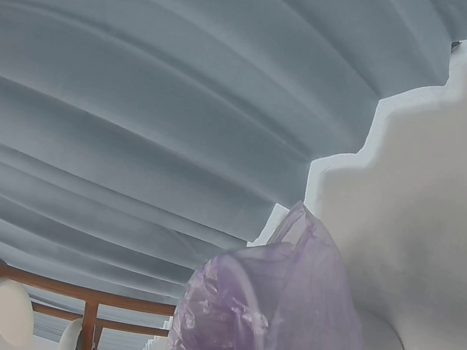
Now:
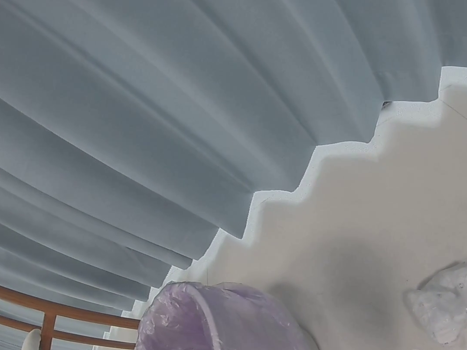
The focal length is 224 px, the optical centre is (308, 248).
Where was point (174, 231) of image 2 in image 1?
[225, 211]
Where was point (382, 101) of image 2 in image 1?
[450, 42]
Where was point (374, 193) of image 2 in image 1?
[462, 142]
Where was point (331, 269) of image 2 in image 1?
[416, 240]
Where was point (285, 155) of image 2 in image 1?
[345, 107]
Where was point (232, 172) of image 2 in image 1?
[285, 138]
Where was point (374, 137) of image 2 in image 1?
[448, 81]
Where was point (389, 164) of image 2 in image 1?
out of view
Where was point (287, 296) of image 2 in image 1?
[359, 277]
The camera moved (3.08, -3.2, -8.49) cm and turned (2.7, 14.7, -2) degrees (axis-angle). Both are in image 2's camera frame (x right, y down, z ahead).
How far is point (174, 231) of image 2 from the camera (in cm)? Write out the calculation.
Match in image 1: (225, 211)
Lens distortion: too large to triangulate
Depth ~ 56.1 cm
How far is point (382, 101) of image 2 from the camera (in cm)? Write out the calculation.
Match in image 1: (450, 42)
Lens distortion: too large to triangulate
Depth ~ 44.7 cm
